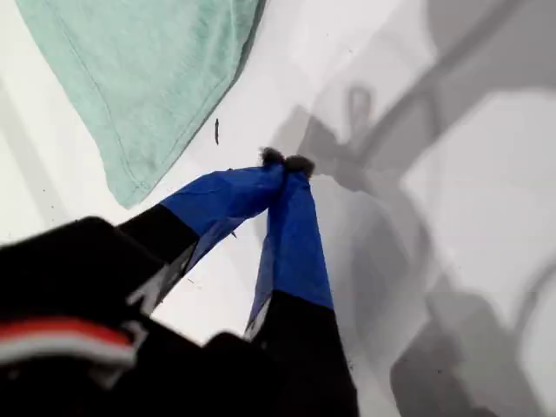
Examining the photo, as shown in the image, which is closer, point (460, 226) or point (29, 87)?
point (460, 226)

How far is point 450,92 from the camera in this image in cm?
12.8

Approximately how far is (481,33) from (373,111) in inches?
1.50

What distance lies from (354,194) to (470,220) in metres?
0.040

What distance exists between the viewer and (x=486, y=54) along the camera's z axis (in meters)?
0.120

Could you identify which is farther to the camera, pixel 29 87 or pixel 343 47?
pixel 29 87

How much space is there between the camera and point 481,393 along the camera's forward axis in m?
0.149

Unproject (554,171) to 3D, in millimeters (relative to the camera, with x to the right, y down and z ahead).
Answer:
(76, -10, 118)

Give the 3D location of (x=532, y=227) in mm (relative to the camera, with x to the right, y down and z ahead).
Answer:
(75, 5, 125)

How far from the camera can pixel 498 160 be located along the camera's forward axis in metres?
0.126

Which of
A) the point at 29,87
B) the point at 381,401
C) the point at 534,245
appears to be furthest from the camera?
the point at 29,87

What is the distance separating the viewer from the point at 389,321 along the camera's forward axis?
0.538 ft

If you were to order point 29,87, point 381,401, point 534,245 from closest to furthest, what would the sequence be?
point 534,245 < point 381,401 < point 29,87

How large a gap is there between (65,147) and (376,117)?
24.2 cm

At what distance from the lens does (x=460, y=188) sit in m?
0.134

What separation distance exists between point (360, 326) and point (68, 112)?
235mm

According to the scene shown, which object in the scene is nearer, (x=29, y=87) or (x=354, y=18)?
(x=354, y=18)

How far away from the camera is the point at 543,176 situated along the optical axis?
120 millimetres

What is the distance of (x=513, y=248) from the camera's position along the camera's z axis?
0.130m

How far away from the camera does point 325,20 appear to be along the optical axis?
5.74 inches

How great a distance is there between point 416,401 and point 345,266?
58mm

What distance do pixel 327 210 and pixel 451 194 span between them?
47mm

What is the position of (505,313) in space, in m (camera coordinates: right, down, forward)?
(0.073, 0.033, 0.137)
